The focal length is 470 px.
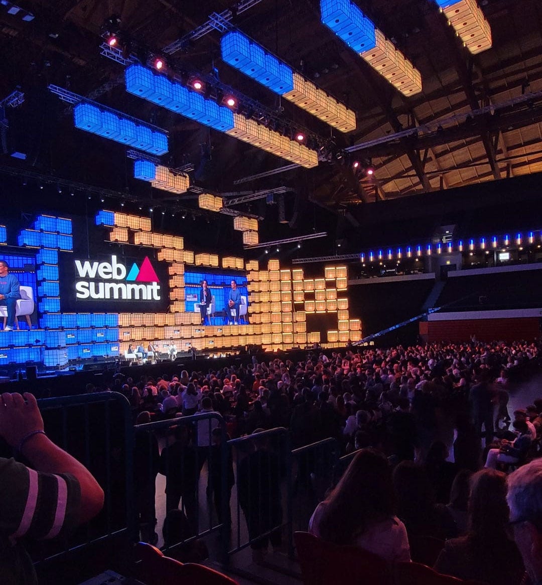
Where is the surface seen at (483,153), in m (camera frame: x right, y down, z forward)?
(12.41, -8.12, 27.31)

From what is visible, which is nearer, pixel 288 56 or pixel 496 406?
pixel 496 406

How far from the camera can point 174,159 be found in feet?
55.8

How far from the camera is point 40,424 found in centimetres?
135

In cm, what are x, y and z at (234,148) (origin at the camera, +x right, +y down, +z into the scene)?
(-146, -578, 1877)

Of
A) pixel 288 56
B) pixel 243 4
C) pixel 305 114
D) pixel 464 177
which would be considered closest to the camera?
pixel 243 4

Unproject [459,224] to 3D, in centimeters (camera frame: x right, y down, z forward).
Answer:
(1077, -386, 2666)

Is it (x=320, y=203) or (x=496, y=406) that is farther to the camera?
(x=320, y=203)

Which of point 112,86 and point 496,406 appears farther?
point 112,86

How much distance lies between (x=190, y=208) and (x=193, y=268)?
285 centimetres

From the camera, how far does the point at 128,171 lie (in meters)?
18.2

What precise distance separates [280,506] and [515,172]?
3095 centimetres

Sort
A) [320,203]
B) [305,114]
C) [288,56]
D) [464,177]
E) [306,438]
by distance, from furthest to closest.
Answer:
1. [464,177]
2. [320,203]
3. [305,114]
4. [288,56]
5. [306,438]

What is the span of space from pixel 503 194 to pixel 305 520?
2507 centimetres

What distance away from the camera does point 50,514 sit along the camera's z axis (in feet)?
3.55

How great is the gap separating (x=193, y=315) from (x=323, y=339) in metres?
8.62

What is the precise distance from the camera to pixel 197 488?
391 cm

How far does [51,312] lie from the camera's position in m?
16.1

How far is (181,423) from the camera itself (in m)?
3.71

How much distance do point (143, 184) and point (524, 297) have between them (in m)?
20.5

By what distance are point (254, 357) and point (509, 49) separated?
15802 millimetres

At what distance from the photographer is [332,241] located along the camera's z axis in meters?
27.7

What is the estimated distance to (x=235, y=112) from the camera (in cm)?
1112
